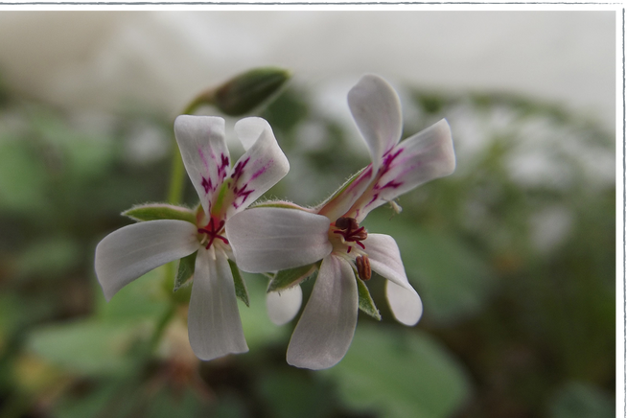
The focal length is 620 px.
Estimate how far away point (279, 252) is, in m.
0.056
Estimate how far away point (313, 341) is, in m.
0.059
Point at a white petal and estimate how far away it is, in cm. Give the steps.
Pixel: (214, 310)
Edge pixels: (208, 250), (218, 356)
Size in pixels = √((218 − 208)² + (356 − 250)²) = 106 px
Actual size ≈ 1.0 cm
Distance from the camera = focal length × actual size / size in pixels = 620 × 1.0 / 106 = 5.8 cm
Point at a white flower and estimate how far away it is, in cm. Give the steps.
Pixel: (345, 233)
Edge pixels: (288, 359), (397, 95)
Size in pixels = √((397 − 288)² + (359 − 95)²) = 286 px
Actual size ≈ 2.8 cm
Distance from the camera = focal length × actual size / size in pixels = 620 × 2.8 / 286 = 6.1 cm
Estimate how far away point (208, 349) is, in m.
0.060
